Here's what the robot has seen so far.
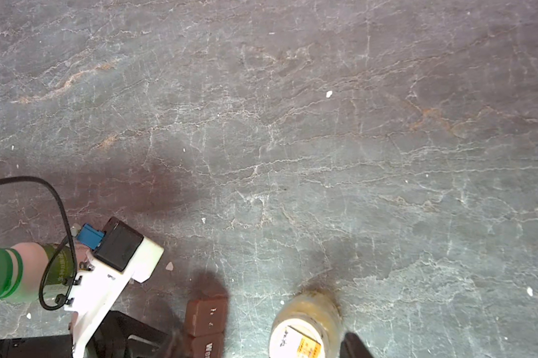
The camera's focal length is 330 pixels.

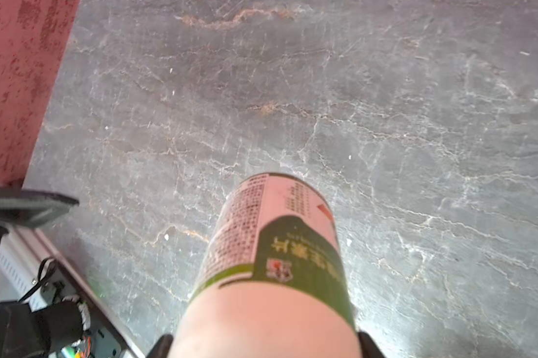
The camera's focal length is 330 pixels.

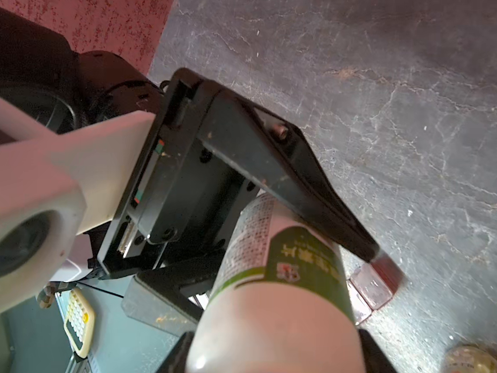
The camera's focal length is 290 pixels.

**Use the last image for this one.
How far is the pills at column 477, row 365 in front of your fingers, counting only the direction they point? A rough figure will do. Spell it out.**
Nine centimetres

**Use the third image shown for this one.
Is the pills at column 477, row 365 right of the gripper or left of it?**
Right

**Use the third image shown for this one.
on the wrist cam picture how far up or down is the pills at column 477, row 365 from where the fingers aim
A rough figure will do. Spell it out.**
Down by fourteen centimetres

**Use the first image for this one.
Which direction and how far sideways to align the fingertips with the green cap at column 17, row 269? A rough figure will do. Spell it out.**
Left by twenty centimetres

